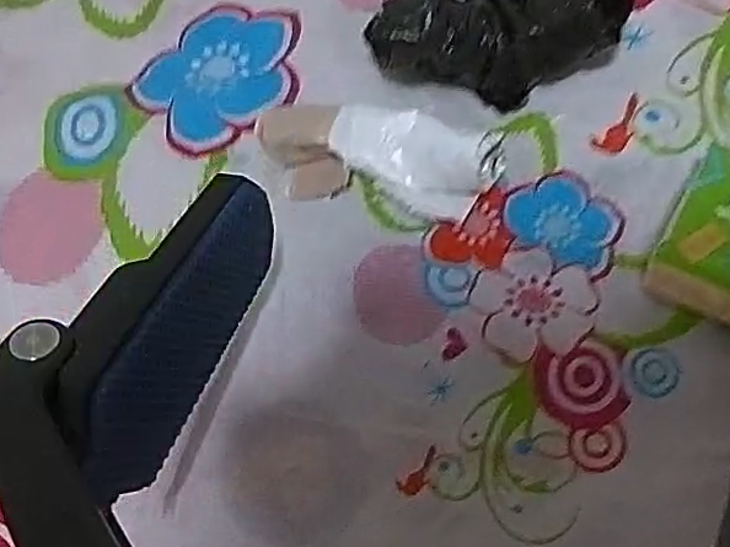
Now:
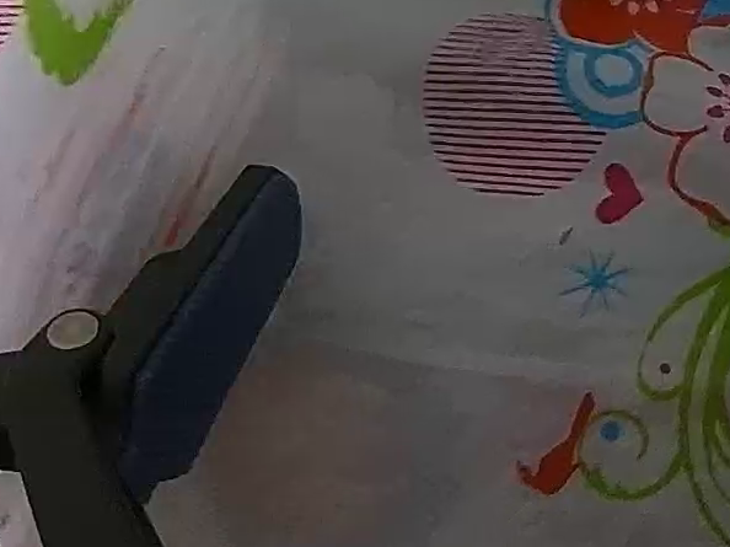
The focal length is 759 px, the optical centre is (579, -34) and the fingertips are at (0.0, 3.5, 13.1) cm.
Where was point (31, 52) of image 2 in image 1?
[115, 254]
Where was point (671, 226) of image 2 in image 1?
[481, 362]
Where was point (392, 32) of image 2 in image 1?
[335, 254]
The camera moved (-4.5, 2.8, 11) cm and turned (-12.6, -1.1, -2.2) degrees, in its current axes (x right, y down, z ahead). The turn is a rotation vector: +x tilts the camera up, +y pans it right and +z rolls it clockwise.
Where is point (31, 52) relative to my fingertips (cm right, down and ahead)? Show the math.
Same point in image 1: (115, 254)
Lens distortion: too large to triangulate
Depth by eye ≈ 14.1 cm
Right of the camera ≈ -12.7 cm
Down from the camera ≈ 2.0 cm
From the fingertips = (right, down, depth) − fingertips = (-12.7, 2.0, 14.1) − (0.0, 3.5, 13.1) = (-12.7, -1.5, 1.0) cm
Between the fingers? no
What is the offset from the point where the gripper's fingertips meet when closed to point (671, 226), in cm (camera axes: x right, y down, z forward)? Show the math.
Same point in image 1: (481, 362)
Lens distortion: too large to triangulate
Depth by eye ≈ 12.1 cm
Right of the camera ≈ 1.5 cm
Down from the camera ≈ 4.3 cm
From the fingertips = (right, down, depth) − fingertips = (1.5, 4.3, 12.1) − (0.0, 3.5, 13.1) = (1.5, 0.8, -1.0) cm
Between the fingers? yes
